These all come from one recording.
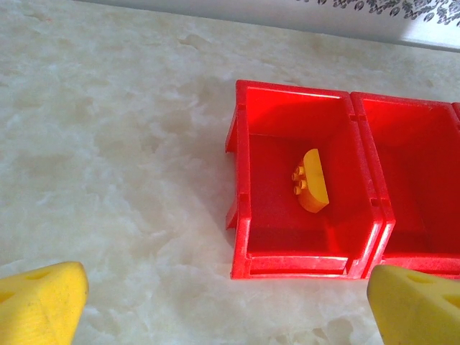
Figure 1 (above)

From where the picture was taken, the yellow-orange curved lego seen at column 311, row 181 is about 291mm away.
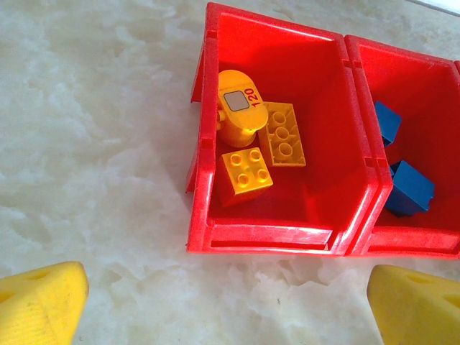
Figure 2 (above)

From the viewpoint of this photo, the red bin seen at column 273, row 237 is 197mm away.
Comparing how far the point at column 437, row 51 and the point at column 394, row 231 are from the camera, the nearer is the point at column 394, row 231.
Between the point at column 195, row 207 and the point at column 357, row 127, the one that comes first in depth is the point at column 195, row 207.
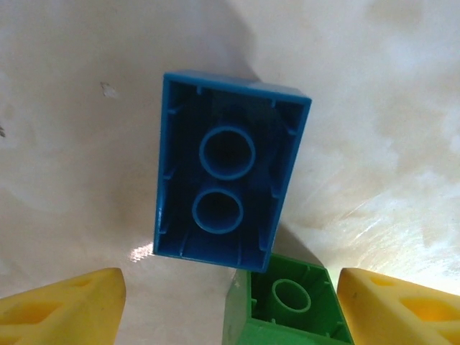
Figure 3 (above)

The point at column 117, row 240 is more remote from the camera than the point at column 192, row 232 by 25mm.
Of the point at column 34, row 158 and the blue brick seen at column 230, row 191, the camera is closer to the blue brick seen at column 230, row 191.
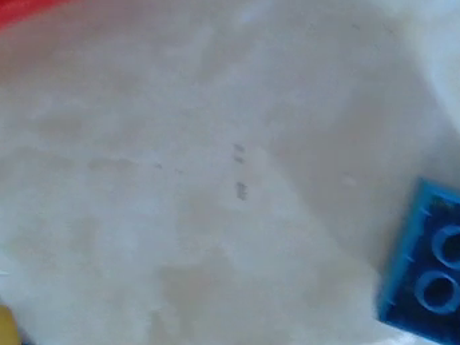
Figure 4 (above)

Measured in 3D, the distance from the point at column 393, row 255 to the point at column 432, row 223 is 22mm.
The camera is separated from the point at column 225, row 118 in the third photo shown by 71mm.
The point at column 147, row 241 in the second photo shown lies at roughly 213mm from the camera.
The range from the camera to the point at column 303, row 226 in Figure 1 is 300mm.
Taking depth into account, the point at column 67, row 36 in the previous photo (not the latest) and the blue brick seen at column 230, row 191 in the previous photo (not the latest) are 63mm apart.
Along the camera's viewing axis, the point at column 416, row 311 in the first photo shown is 72mm out.
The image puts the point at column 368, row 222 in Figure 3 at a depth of 97mm.
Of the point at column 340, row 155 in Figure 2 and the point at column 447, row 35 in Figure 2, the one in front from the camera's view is the point at column 340, row 155 in Figure 2.
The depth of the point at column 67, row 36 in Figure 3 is 79mm.
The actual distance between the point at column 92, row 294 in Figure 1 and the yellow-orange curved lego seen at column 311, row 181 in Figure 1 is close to 232mm.
